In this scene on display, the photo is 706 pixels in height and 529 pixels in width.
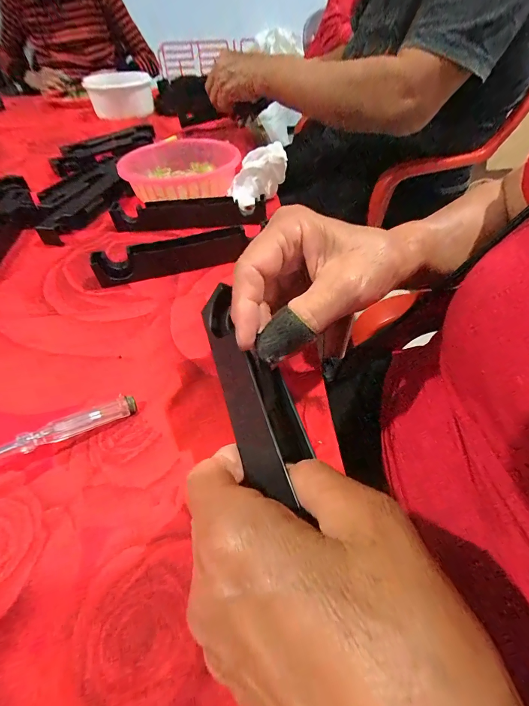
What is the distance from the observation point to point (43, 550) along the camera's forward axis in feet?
0.591

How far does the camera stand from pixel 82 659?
151mm

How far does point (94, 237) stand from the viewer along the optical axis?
1.390 ft

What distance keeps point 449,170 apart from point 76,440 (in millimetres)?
717

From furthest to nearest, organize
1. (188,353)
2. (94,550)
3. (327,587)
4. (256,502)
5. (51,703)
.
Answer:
(188,353), (94,550), (51,703), (256,502), (327,587)

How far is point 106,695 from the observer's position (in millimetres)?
142

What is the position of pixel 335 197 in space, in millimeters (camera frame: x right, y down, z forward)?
(129, -284, 610)

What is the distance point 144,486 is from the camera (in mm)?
205

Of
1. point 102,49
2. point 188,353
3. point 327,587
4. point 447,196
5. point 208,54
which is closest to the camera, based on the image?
point 327,587

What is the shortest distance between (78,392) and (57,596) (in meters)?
0.134

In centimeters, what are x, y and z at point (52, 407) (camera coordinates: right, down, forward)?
(-15.9, 4.1, 24.9)

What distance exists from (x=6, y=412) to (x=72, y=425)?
0.234ft

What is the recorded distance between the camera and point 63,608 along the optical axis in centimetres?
16.4

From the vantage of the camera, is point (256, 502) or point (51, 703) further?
point (51, 703)

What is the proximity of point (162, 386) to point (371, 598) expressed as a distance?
0.204m

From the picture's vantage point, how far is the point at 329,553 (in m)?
0.095

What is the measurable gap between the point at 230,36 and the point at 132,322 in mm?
2217

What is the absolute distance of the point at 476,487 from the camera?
177 millimetres

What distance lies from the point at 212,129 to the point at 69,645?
33.99 inches

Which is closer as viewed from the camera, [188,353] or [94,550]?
[94,550]

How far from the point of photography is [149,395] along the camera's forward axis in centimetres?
25.0

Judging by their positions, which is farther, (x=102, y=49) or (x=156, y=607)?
(x=102, y=49)

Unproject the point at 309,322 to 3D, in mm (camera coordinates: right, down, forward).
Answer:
(24, -16, 177)
